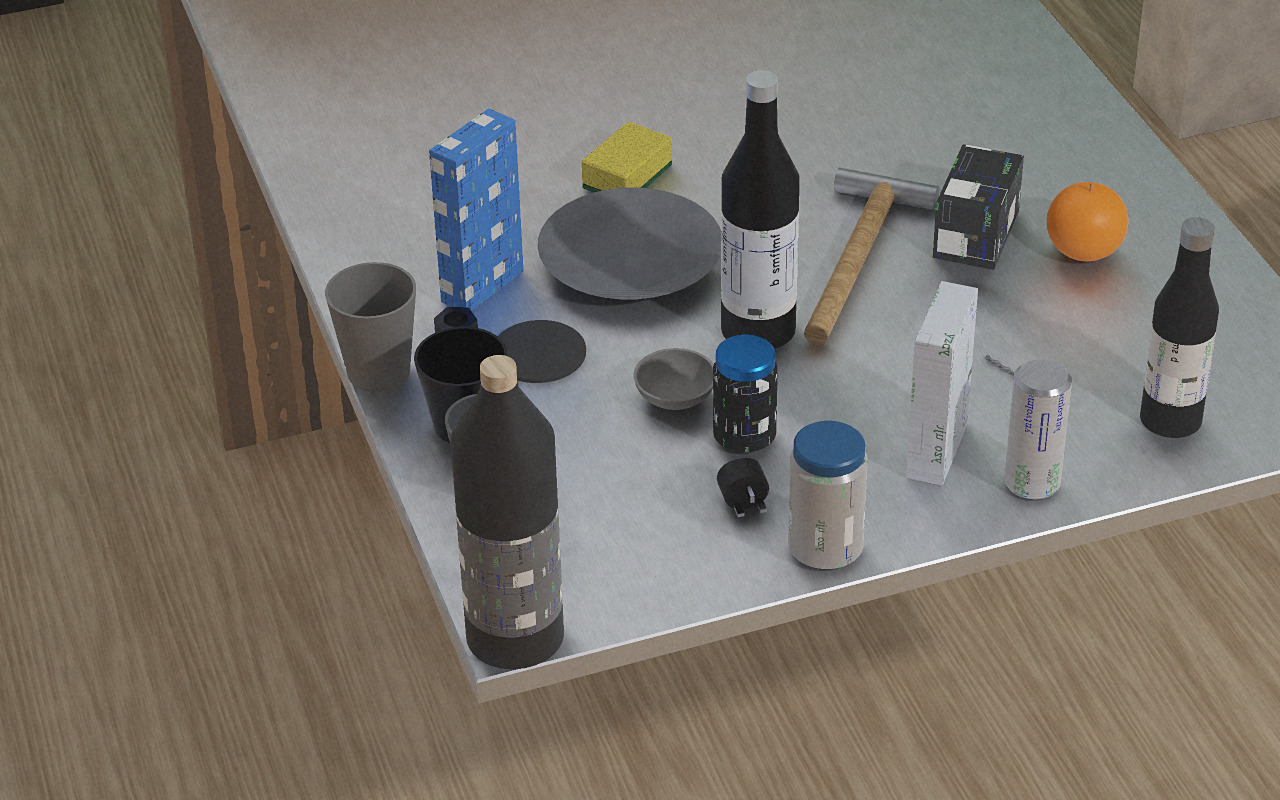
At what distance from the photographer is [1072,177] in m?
3.002

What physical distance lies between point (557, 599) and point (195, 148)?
142.5 cm

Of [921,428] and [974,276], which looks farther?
[974,276]

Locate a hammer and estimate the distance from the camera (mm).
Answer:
[862, 237], 2884 mm

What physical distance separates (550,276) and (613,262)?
6.8cm

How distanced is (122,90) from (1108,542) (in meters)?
1.910

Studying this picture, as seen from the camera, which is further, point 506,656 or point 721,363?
point 721,363

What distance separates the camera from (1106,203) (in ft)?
9.324

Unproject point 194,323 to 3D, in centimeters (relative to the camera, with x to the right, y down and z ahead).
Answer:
(-67.9, -11.7, 422.2)

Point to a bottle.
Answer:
[760, 225]

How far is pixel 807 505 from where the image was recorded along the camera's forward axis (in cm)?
249.0

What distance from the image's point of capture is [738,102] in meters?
3.122

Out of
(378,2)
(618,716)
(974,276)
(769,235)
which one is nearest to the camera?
(769,235)

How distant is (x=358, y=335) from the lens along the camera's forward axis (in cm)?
268.7

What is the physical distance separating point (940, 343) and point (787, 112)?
653mm

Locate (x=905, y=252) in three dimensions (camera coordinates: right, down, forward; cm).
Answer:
(27.8, -15.5, 290.4)

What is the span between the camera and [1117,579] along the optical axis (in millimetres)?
3763

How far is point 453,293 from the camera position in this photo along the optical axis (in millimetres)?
2830

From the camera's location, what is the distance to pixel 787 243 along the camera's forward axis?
2709mm
